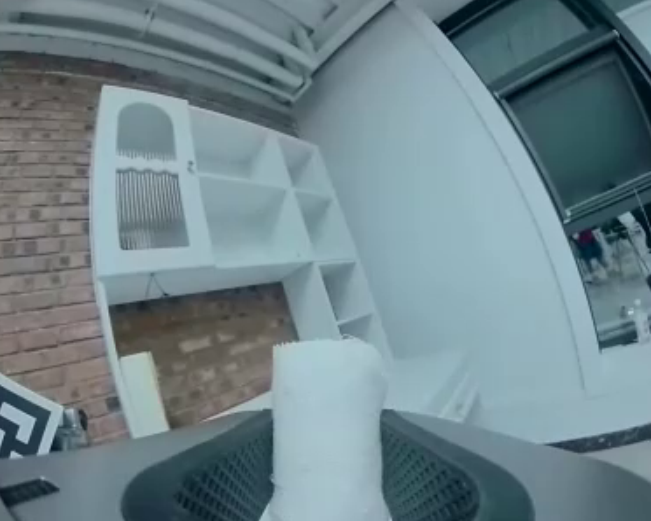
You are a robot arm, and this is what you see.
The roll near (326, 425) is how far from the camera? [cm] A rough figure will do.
9
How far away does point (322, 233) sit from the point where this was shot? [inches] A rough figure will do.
50
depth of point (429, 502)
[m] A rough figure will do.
0.06
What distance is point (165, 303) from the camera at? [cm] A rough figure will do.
83
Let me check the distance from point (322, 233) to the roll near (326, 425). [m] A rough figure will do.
1.19
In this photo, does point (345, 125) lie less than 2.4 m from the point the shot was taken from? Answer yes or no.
yes
